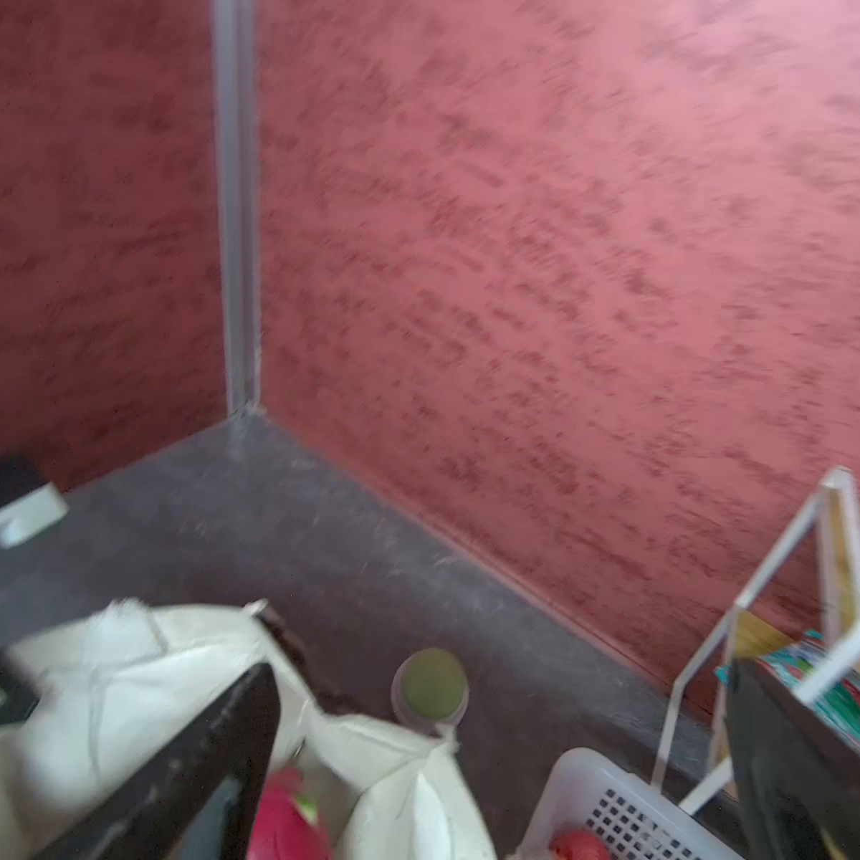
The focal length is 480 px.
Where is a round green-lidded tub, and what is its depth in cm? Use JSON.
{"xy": [430, 689], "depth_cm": 52.2}
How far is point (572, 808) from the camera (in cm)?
44.8
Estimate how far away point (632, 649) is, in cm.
66.3
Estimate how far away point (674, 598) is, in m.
0.605
